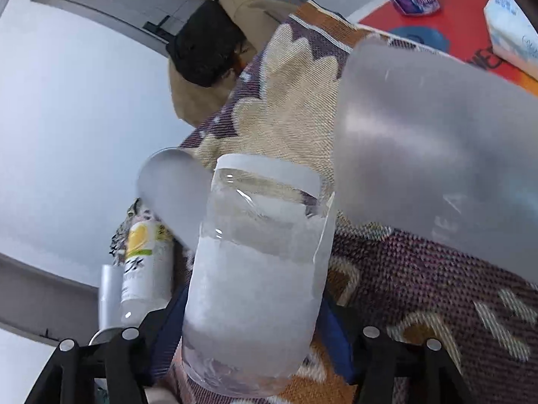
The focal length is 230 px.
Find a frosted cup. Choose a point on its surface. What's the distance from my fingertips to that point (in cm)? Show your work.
Where the fingertips would meet: pixel (250, 291), depth ≈ 12.9 cm
Frosted cup: pixel (258, 279), depth ≈ 8.3 cm
Forward = object depth - fingertip depth = 8.3 - 12.9 = -4.6 cm
Right of the fingertips ≈ 0.2 cm
Down from the fingertips ≈ -1.7 cm
Total distance = √(forward² + right² + down²) = √((-4.6)² + 0.2² + (-1.7)²) = 4.9 cm
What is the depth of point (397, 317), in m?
0.092
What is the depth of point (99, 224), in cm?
181.3
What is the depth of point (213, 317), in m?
0.085
